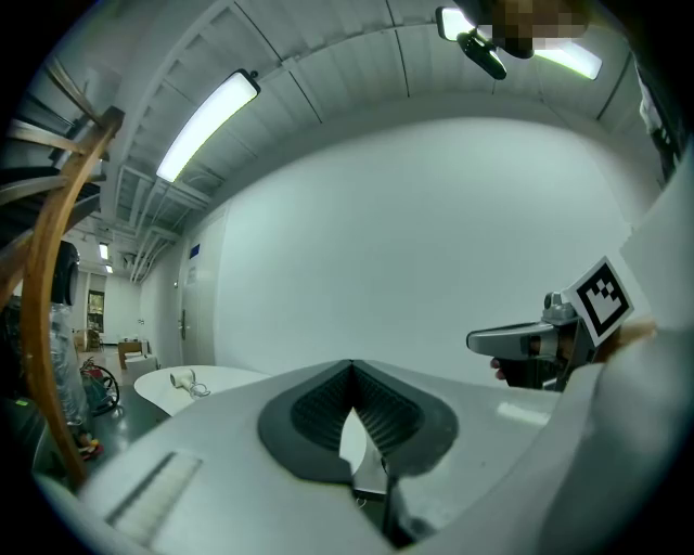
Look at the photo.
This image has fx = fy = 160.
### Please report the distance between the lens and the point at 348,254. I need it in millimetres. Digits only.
718

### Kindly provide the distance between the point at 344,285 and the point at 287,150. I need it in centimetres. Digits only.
115.2

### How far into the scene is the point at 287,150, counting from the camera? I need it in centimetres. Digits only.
102.2

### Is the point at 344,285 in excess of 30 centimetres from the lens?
Yes

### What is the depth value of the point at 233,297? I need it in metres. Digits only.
0.960

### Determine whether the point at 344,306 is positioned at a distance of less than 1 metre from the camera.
Yes

